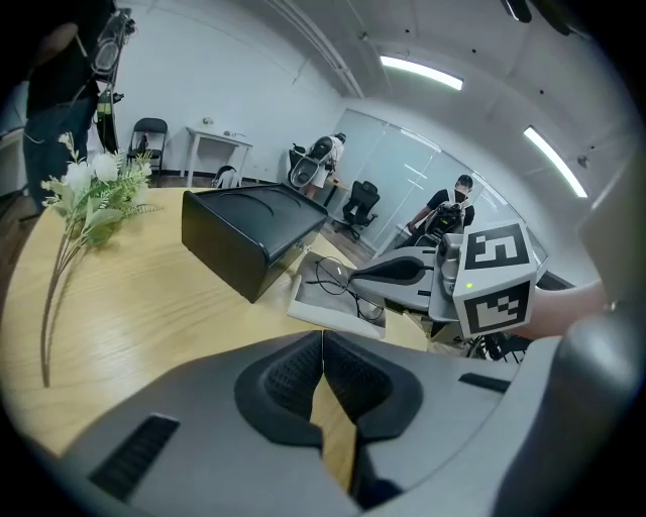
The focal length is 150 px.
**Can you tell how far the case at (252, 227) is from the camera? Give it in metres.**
0.176 metres

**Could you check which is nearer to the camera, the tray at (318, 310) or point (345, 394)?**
point (345, 394)

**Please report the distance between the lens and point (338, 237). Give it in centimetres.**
273.8 centimetres

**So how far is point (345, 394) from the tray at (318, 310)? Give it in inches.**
4.9 inches

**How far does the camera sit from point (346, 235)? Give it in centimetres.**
302.5 centimetres

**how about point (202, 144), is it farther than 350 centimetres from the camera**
no

